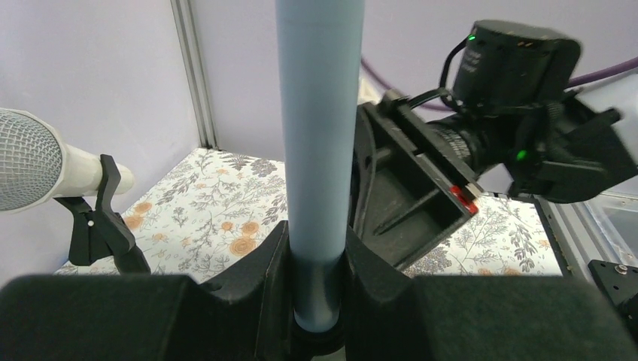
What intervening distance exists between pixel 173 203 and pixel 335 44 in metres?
0.58

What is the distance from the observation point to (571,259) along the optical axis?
1.625ft

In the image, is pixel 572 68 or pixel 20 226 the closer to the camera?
pixel 572 68

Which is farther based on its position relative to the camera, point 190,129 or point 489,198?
point 190,129

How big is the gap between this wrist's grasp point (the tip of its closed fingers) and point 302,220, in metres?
0.06

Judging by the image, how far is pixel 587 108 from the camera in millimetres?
245

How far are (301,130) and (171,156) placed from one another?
2.214 ft

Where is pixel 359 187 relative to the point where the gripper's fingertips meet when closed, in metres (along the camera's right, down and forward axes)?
(0.027, -0.016, 0.059)

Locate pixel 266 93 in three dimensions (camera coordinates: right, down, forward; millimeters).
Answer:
(-115, -192, 688)

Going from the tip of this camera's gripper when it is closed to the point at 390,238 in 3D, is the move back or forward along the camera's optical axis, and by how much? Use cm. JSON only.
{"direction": "forward", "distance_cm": 2.4}

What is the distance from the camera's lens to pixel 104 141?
1.671ft

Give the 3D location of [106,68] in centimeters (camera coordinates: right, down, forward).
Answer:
(-33.1, -17.8, 49.4)

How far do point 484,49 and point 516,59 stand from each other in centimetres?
2.2

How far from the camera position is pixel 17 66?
0.38m

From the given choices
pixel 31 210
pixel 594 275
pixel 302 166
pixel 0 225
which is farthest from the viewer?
pixel 594 275

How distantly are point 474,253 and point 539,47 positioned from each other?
36.5cm

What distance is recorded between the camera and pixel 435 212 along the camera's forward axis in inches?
7.40

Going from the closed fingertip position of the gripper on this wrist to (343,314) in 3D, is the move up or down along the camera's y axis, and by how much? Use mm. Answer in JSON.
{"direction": "down", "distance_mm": 33}

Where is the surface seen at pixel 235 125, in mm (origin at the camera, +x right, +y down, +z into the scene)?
(-199, -137, 751)

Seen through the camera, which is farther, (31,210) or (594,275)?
(594,275)

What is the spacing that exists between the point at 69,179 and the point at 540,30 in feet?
1.05

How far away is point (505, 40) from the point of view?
0.21 meters

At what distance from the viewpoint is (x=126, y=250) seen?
0.25m

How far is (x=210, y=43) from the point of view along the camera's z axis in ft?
2.15

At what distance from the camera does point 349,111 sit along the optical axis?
74mm

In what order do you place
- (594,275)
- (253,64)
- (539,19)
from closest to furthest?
(594,275)
(539,19)
(253,64)

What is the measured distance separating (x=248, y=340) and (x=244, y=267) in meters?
0.03
